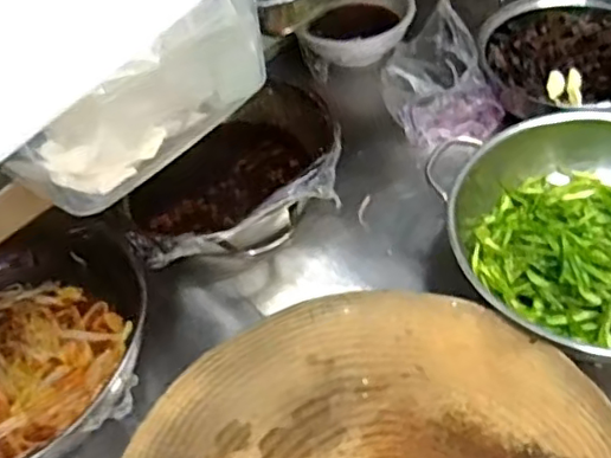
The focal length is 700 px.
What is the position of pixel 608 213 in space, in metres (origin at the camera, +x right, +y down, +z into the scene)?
(0.349, -0.018, 0.780)

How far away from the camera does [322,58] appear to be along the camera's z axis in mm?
1113

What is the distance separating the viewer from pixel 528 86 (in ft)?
3.303

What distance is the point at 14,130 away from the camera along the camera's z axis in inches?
17.25

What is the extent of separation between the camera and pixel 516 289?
2.491 feet

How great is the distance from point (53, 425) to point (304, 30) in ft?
2.237

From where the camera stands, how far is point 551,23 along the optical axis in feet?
3.504

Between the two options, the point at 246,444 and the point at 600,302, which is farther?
the point at 600,302

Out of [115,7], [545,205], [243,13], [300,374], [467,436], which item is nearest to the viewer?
[115,7]

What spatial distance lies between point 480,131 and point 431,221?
171 millimetres

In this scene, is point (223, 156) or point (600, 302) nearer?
point (600, 302)

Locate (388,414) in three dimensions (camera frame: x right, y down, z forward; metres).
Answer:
(0.078, 0.173, 0.641)

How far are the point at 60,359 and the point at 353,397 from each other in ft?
1.179

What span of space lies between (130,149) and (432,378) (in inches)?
13.62

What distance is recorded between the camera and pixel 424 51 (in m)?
1.026

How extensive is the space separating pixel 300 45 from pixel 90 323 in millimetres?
546

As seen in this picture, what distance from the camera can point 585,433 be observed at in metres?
0.593

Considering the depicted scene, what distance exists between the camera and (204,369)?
0.695 m

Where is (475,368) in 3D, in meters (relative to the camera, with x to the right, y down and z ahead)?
(0.163, 0.134, 0.652)

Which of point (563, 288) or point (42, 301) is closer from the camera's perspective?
point (563, 288)

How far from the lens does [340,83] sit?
112.8cm

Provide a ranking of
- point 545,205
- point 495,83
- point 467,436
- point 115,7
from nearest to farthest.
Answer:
point 115,7
point 467,436
point 545,205
point 495,83

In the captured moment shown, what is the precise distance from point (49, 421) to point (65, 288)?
0.185 metres
